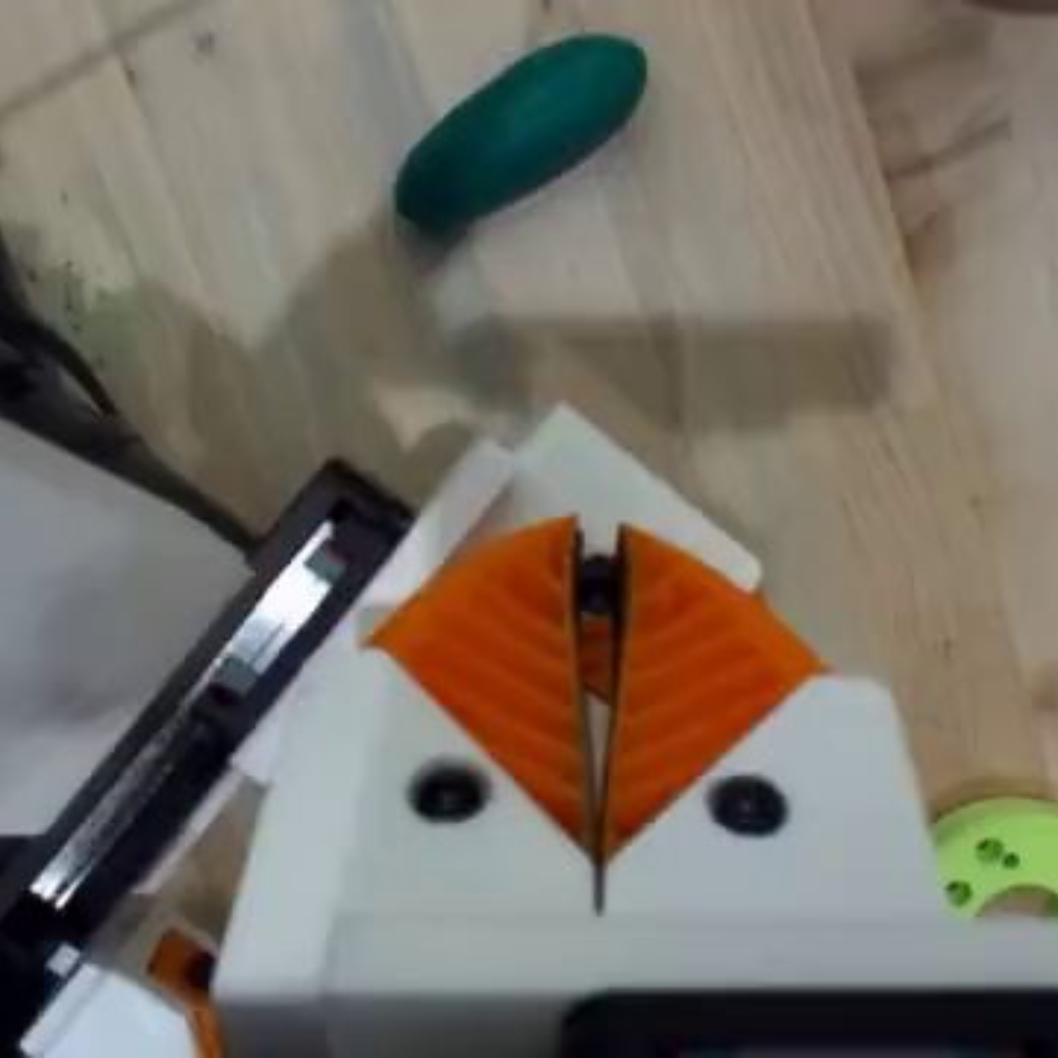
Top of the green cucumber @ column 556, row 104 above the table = 1.4 inches
